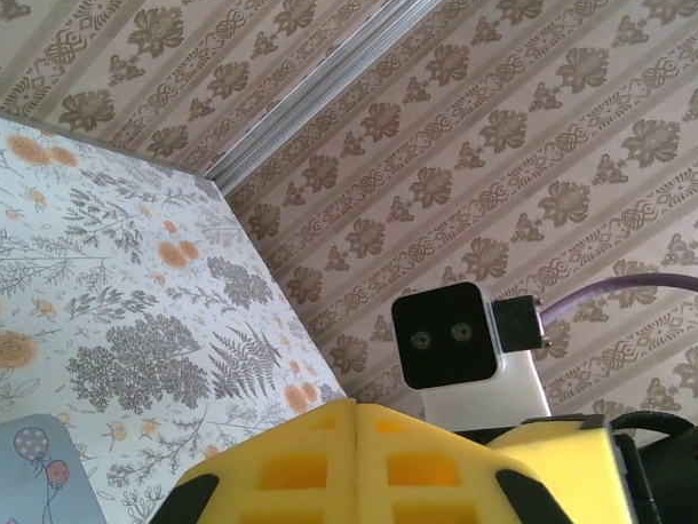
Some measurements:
The nearer to the camera, of the spot at (85, 152) and the spot at (214, 133), is the spot at (85, 152).
The nearer to the camera, of the spot at (621, 398) and the spot at (444, 8), is the spot at (621, 398).
The nearer to the camera, of the spot at (687, 98) and the spot at (315, 465), is the spot at (315, 465).
